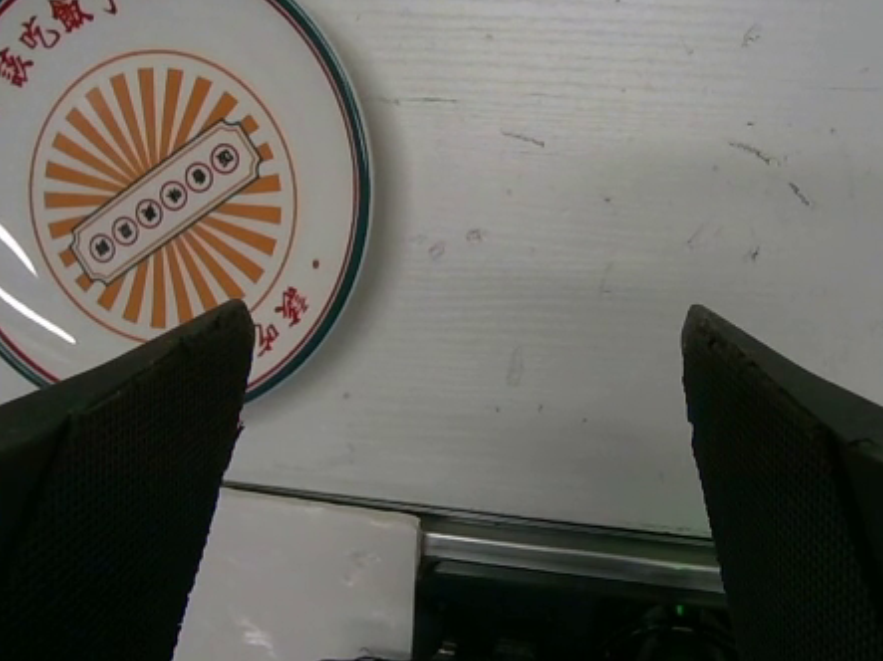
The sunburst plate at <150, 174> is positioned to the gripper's left.
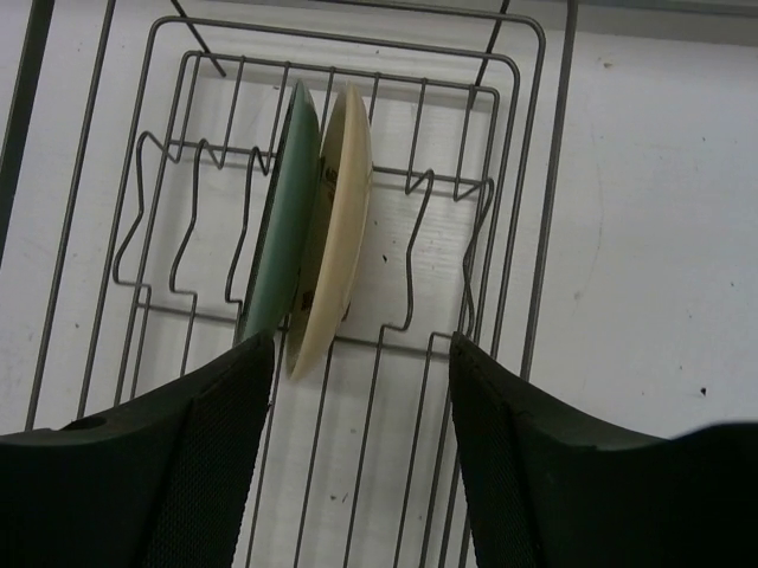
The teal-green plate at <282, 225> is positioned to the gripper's left.
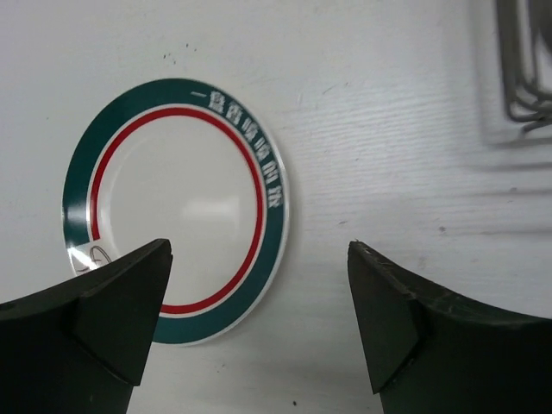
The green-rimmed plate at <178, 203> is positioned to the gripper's left.
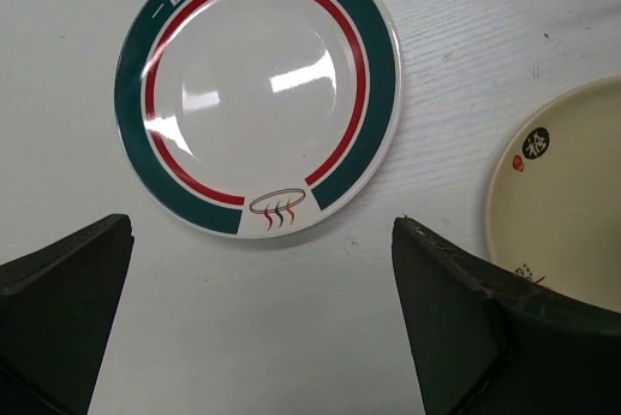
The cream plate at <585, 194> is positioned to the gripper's right.
